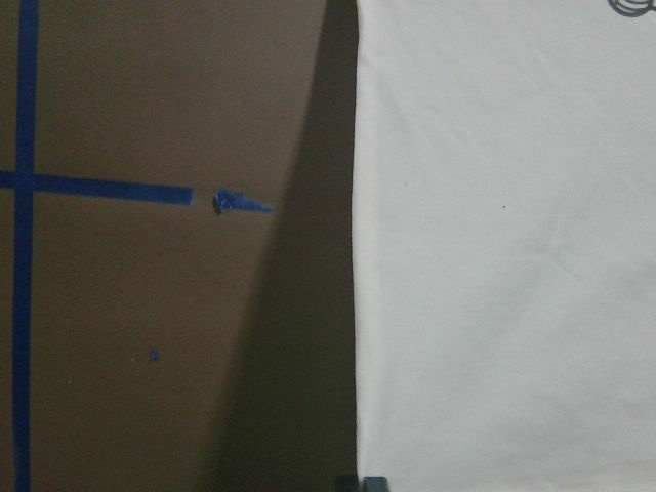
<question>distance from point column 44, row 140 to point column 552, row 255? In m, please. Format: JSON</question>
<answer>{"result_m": 0.277}</answer>
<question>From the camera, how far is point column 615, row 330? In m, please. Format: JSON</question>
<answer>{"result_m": 0.269}</answer>
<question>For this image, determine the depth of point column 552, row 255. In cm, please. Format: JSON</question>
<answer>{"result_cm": 26.4}</answer>
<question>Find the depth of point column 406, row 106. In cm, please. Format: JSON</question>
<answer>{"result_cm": 25.2}</answer>
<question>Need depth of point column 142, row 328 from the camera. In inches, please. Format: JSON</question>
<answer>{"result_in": 10.1}</answer>
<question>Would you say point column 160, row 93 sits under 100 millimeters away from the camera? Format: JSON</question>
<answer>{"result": false}</answer>
